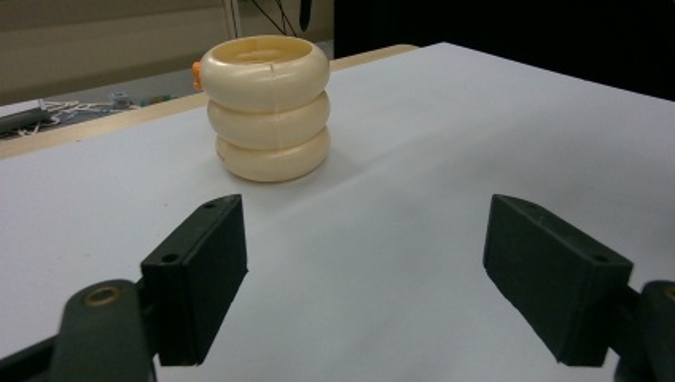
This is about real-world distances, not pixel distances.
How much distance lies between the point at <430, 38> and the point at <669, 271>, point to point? 1.074 m
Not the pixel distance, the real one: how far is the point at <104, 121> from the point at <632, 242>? 0.558 m
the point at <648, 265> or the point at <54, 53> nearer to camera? The point at <648, 265>
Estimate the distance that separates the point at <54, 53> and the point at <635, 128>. 1.701 m
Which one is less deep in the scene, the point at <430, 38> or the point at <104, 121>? The point at <104, 121>
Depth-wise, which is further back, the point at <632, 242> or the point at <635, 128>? The point at <635, 128>
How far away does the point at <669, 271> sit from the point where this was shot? 0.225 m
